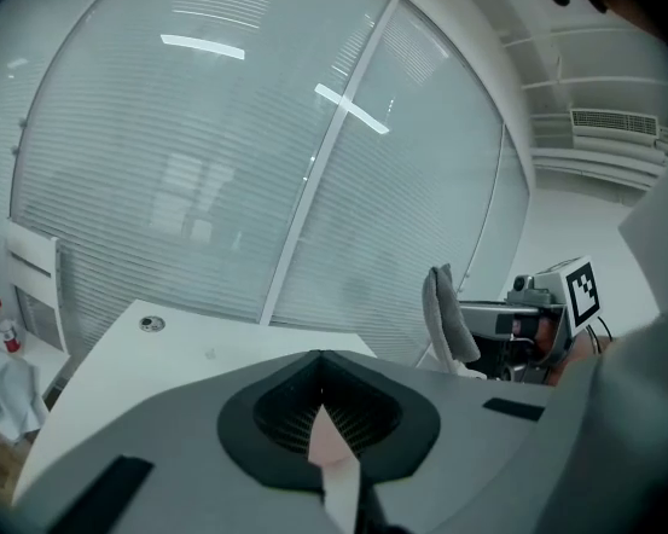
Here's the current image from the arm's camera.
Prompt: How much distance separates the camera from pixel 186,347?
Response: 321 millimeters.

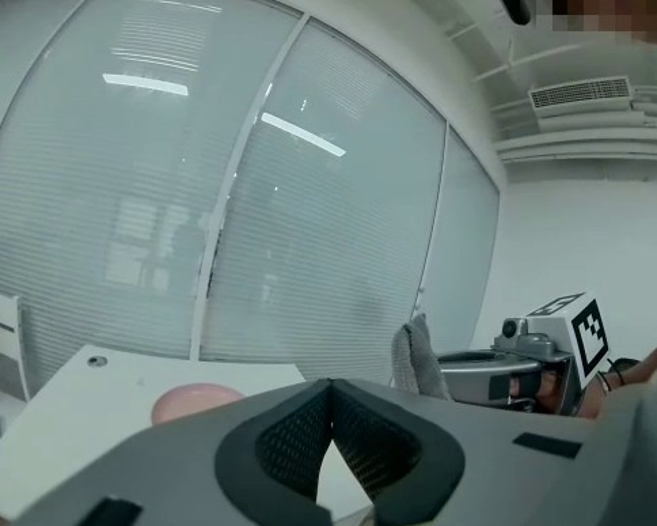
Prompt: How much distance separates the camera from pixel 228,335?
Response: 675 millimeters.

